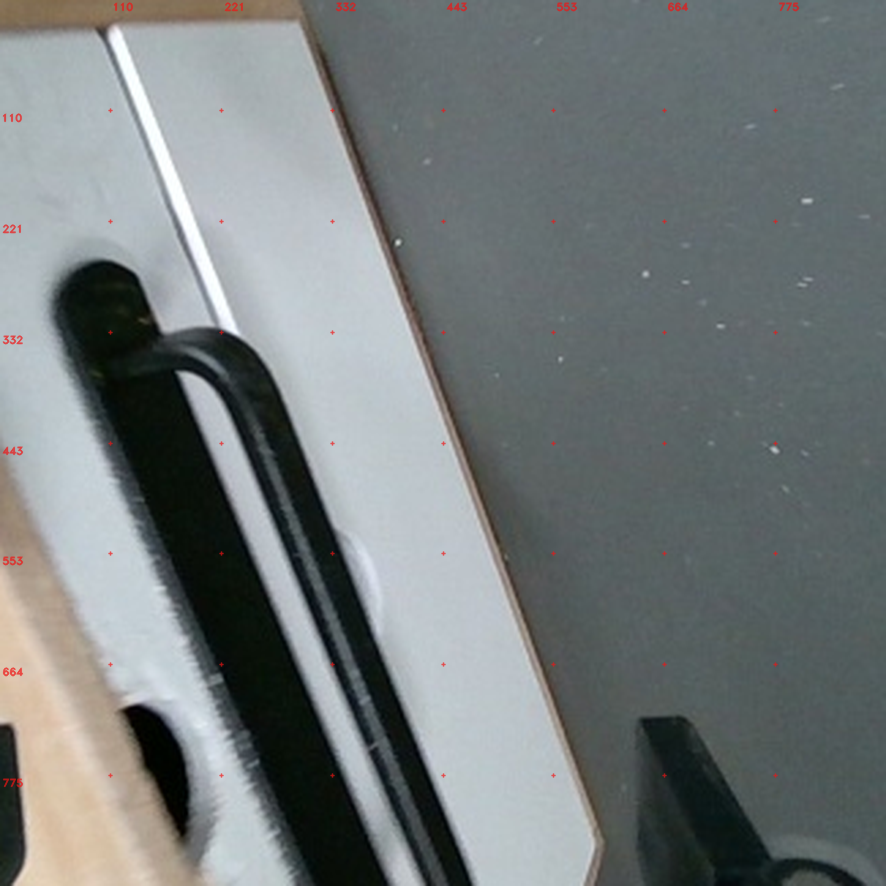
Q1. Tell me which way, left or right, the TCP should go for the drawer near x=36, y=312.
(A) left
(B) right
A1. A

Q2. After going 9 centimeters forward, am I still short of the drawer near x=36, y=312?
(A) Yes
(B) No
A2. B

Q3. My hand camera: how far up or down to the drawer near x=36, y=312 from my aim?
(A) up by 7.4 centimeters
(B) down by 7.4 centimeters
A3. A

